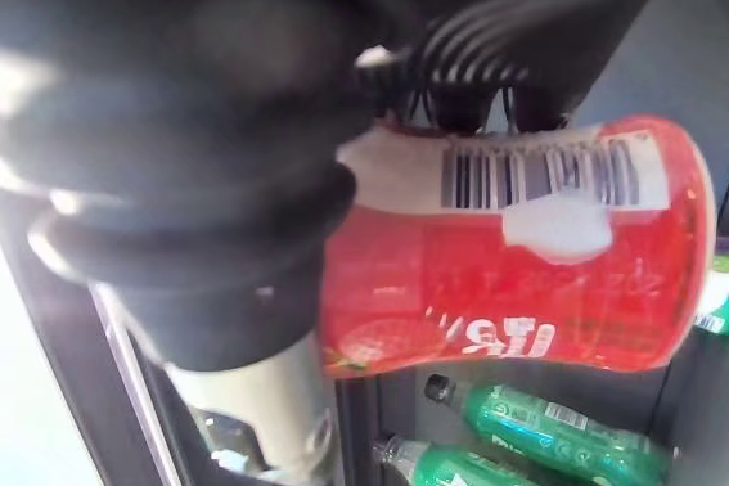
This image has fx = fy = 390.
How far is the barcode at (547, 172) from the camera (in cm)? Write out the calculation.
Real size ≈ 4.1 cm
Endpoints: (442, 174), (661, 170)
Size in the image = sqrt((661 - 442)^2 + (174 - 170)^2) = 219 px
Distance = focal length * real size / size in the image = 390 * 4.1 / 219 = 7.3 cm
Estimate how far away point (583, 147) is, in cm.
7.7
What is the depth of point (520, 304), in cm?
8.0
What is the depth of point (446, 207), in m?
0.078
